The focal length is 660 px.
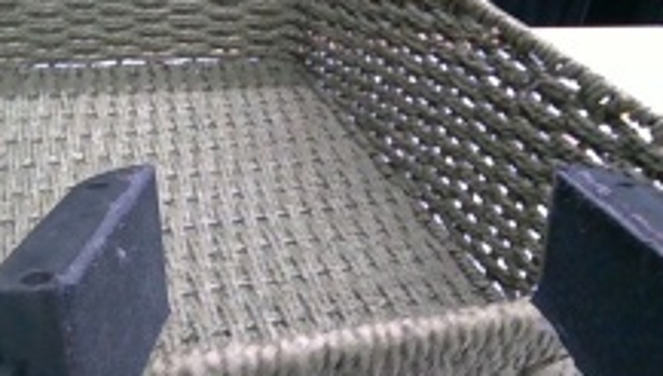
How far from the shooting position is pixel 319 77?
464mm

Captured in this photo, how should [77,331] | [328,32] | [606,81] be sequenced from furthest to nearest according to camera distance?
[328,32], [606,81], [77,331]

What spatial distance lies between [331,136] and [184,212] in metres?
0.122

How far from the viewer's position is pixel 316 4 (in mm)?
458

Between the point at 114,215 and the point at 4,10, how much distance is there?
1.235 ft

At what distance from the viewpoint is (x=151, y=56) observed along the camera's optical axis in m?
0.459

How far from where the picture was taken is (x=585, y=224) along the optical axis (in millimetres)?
101

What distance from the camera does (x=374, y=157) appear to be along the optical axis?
400 millimetres

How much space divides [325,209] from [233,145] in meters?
0.079

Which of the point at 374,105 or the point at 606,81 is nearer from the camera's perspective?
the point at 606,81

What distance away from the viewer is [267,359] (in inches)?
4.63

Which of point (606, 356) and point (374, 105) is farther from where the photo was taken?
point (374, 105)

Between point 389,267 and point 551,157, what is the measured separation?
9.2 cm

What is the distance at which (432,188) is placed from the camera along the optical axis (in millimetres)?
348

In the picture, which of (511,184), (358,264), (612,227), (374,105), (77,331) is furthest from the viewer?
(374,105)

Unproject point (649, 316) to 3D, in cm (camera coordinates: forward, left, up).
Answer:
(8.5, -4.1, -1.7)

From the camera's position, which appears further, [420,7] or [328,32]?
[328,32]

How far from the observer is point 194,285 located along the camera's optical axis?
11.27 inches

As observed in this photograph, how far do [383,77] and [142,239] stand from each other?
29.9 cm

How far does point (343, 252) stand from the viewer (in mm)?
319

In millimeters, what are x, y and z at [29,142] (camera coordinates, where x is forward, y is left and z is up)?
(363, 166, 25)

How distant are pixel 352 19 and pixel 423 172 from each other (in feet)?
0.380

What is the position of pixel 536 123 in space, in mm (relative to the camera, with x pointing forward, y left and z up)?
(271, -82, 25)
